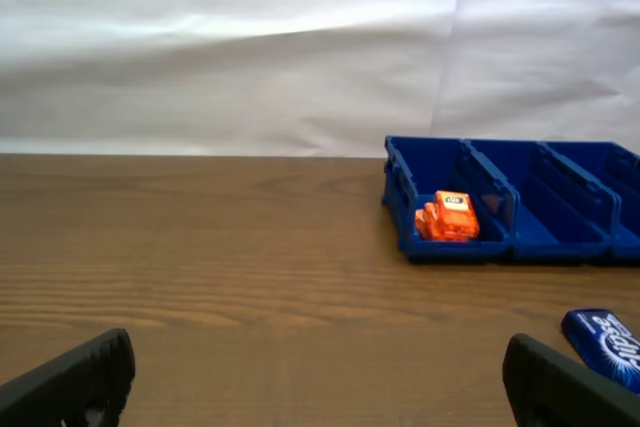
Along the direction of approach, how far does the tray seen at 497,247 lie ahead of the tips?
0.257 m

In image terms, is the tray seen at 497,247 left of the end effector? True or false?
false

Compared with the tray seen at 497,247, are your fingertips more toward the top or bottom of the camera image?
bottom

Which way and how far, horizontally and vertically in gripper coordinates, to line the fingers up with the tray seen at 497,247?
right 0.164 m; down 0.120 m

